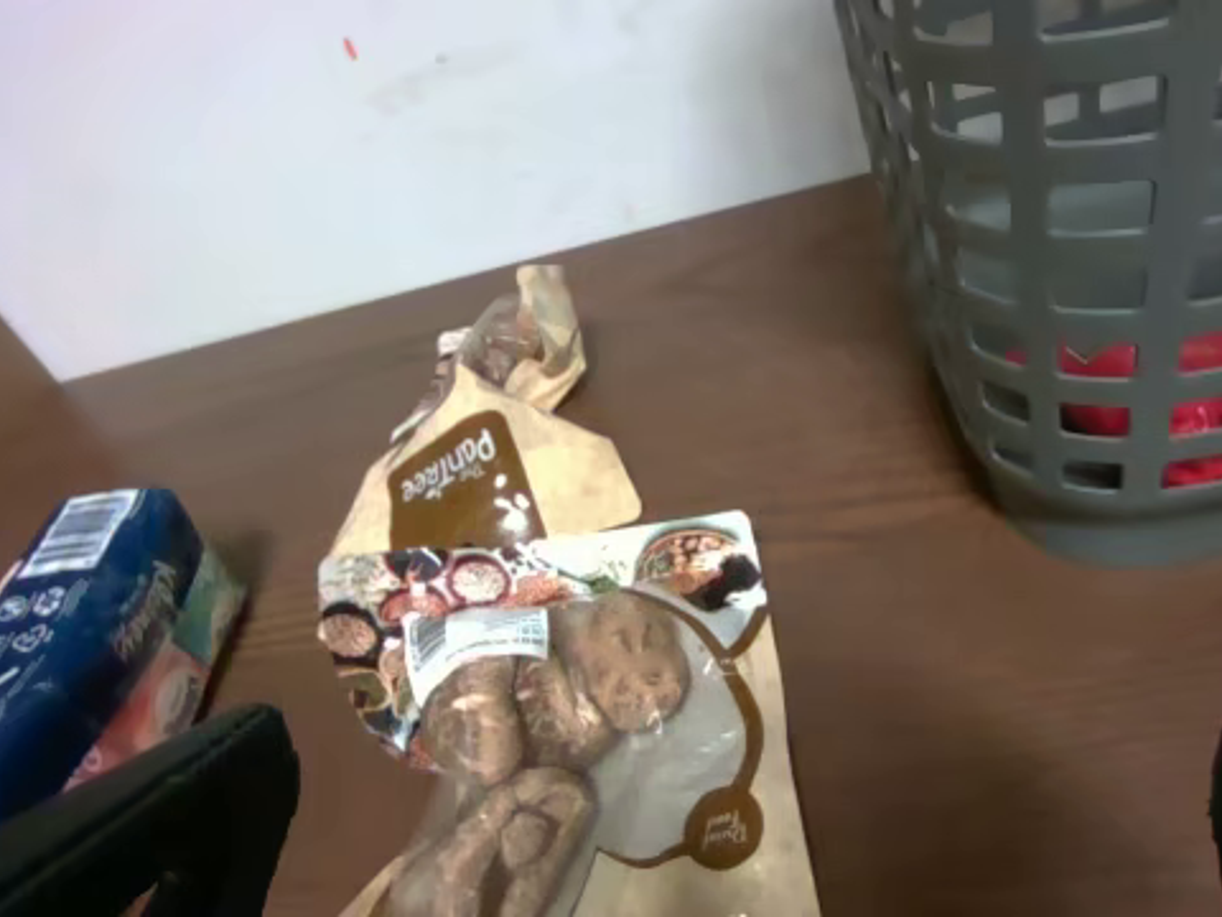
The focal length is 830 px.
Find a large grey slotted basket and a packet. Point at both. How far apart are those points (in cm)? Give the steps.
Large grey slotted basket: pixel (1174, 169), depth: about 17.2 cm
Packet: pixel (558, 663), depth: about 25.8 cm
Difference across the image: about 18.9 cm
Depth difference = 25.8 - 17.2 = 8.6 cm
Straight-line distance = sqrt(difference across the image^2 + depth difference^2) = sqrt(18.9^2 + 8.6^2) = 20.8 cm
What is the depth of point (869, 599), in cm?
30.5
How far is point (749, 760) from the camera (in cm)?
25.6
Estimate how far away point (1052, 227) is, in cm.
20.1
